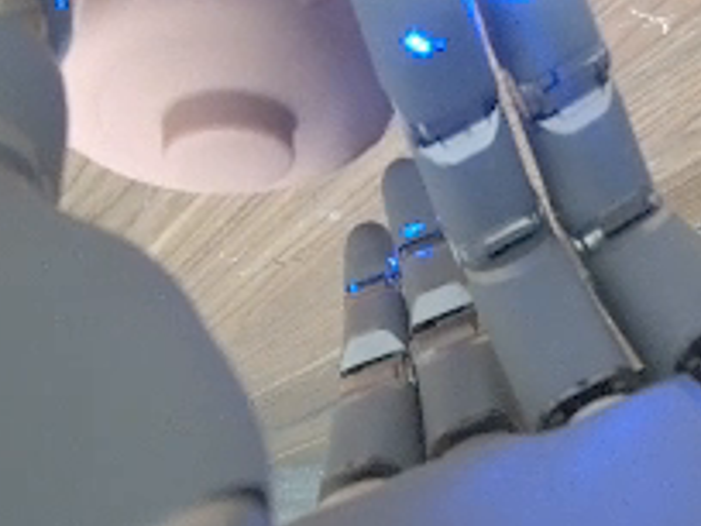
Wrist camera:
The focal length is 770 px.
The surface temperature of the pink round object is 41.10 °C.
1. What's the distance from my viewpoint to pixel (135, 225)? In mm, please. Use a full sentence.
Pixel (135, 225) is at a depth of 337 mm.
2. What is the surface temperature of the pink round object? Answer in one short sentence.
The surface temperature of the pink round object is 41.10 °C.
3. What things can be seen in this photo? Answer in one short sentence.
The photo shows a grey robotic hand and a pink round object with a raised round part, on a wood-grain surface.
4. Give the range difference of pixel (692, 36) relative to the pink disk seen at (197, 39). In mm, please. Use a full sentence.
The depth offset of pixel (692, 36) relative to the pink disk seen at (197, 39) is 103 mm.
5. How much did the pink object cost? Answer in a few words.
Can't tell from the photo.
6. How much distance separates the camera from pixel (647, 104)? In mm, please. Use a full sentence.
The camera's distance to pixel (647, 104) comes out to 274 mm.
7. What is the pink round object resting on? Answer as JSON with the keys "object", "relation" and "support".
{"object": "pink round object", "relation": "on", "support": "wood-grain surface"}
